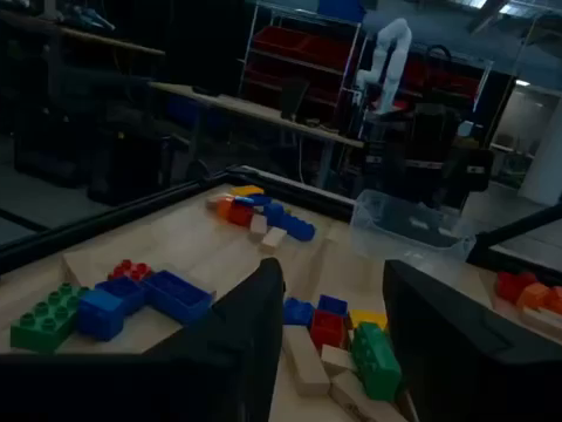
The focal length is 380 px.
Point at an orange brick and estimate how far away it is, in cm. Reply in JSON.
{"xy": [536, 292], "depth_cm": 58.8}
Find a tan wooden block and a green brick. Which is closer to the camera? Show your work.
Tan wooden block: at (313, 380), depth ≈ 31.5 cm
Green brick: at (41, 328), depth ≈ 28.6 cm
Depths: 28.6 < 31.5
Closer to the camera: green brick
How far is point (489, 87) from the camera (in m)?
3.45
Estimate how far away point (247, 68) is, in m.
3.45
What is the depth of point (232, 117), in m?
3.50
